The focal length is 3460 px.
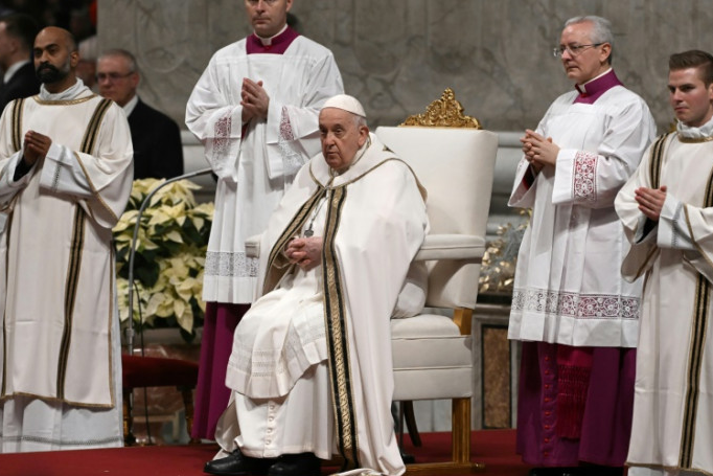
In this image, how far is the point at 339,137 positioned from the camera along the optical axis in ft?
46.8

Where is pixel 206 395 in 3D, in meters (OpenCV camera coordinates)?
(-0.68, 0.72, 15.77)

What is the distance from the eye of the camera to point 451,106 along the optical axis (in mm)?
15320

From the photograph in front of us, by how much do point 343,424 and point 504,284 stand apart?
16.2 ft

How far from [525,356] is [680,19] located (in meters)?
4.09

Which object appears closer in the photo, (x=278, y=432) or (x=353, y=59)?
(x=278, y=432)

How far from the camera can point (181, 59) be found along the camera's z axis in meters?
21.9

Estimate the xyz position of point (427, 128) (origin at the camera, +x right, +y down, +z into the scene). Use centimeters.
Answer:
(31, -48, 1527)

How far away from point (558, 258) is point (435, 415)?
551cm

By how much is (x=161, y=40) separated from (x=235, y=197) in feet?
21.0

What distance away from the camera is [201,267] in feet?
61.1

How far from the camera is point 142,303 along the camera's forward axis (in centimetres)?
1852

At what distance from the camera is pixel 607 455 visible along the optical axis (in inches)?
543

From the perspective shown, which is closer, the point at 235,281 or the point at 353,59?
the point at 235,281

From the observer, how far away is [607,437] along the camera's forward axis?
544 inches

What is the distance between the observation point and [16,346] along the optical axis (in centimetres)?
1562

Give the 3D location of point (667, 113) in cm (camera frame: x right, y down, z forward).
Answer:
(164, -66, 1828)

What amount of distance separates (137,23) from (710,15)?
5434 millimetres

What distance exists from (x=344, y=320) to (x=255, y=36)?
9.20 feet

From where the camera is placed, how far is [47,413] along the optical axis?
1561 centimetres

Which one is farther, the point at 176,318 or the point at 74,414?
the point at 176,318
